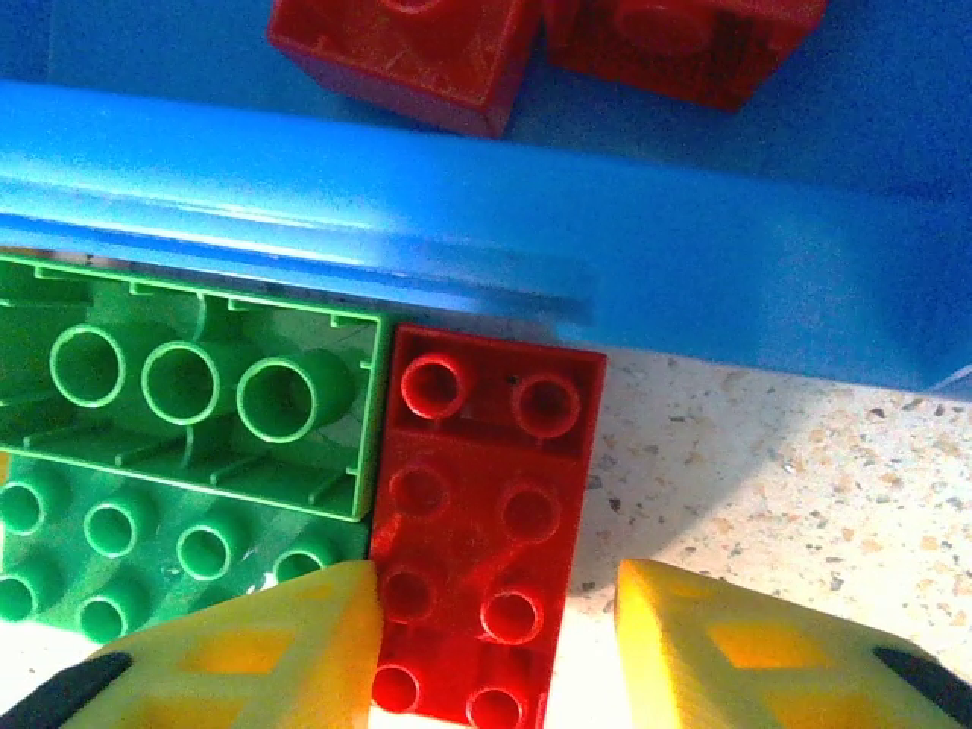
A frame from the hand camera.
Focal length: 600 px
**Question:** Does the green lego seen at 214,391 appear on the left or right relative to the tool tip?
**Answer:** left

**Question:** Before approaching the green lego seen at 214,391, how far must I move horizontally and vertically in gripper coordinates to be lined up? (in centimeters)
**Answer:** 4.2 cm to the left / 3.0 cm up

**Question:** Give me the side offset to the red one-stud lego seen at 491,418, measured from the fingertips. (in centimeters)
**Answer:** 0.1 cm to the left

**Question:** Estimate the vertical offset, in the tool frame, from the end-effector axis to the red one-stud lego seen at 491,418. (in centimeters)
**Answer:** 2.4 cm up

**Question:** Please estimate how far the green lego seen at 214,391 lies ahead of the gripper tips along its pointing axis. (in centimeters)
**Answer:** ~1.0 cm

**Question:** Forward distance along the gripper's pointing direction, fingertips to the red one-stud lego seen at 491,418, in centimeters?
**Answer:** ~1.2 cm

